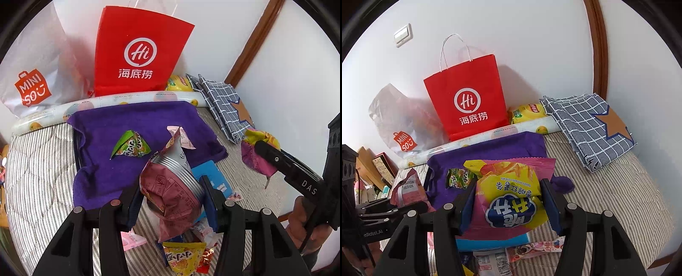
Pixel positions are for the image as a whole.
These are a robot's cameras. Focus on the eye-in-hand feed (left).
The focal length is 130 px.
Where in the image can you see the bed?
(36, 169)

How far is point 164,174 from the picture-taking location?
0.085 metres

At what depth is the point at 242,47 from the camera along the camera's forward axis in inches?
18.92

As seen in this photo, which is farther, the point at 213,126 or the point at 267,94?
the point at 267,94

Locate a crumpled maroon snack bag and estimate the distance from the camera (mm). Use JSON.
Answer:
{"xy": [170, 191], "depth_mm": 84}

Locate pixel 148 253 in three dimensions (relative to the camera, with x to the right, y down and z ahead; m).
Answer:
(-0.042, 0.183, 0.162)

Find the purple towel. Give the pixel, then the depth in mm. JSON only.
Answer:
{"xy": [132, 119], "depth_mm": 321}

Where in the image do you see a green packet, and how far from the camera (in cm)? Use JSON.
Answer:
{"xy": [131, 146], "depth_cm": 23.2}

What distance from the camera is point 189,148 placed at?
1.043 ft

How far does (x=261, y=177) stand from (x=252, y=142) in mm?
329

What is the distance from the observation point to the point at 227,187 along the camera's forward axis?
23.4cm

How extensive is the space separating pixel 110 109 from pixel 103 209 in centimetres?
27.4

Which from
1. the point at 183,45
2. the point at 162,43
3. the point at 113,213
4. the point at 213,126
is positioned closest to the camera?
the point at 113,213

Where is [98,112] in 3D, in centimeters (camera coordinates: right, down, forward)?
(-17.4, -7.7, 26.7)

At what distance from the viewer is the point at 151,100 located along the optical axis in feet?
1.120

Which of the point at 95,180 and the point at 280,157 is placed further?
the point at 95,180

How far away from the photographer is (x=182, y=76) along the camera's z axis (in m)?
0.528

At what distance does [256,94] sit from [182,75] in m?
0.416

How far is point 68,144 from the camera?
22.2 centimetres

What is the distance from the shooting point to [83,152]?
0.701ft

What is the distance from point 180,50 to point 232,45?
1.290 feet
